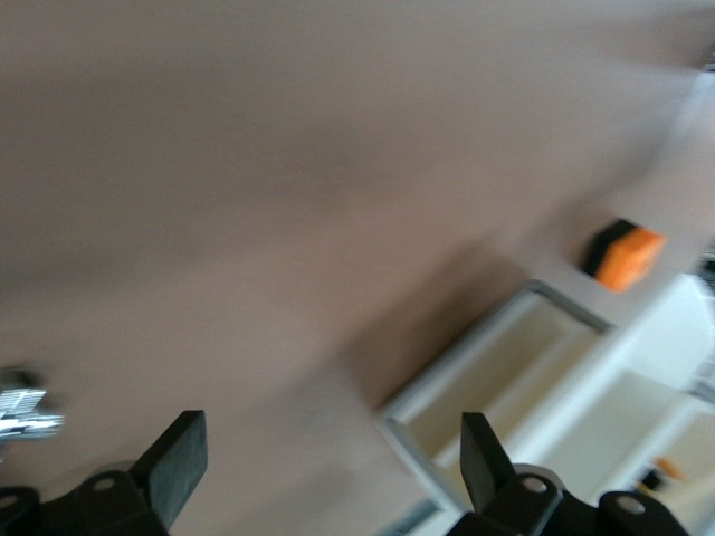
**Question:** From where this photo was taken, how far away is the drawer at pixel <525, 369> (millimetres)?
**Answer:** 548

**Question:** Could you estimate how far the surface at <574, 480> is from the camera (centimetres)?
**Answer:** 43.9

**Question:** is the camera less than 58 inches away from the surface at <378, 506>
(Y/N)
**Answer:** Y.

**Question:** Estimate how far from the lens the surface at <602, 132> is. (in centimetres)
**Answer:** 47.2

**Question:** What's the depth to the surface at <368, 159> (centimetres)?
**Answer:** 29.5

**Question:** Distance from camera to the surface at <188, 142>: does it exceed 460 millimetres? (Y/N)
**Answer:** N.

